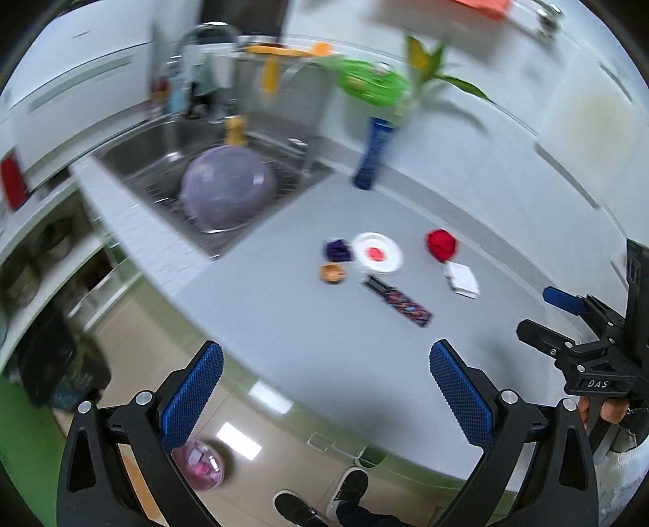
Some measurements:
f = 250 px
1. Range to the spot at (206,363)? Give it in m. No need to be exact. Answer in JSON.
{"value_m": 0.09}
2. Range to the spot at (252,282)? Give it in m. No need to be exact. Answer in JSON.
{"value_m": 0.36}
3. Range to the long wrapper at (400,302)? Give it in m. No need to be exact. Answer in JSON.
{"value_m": 0.37}
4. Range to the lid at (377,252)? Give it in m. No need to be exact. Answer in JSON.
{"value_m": 0.44}
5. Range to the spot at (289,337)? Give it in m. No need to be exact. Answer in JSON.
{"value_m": 0.32}
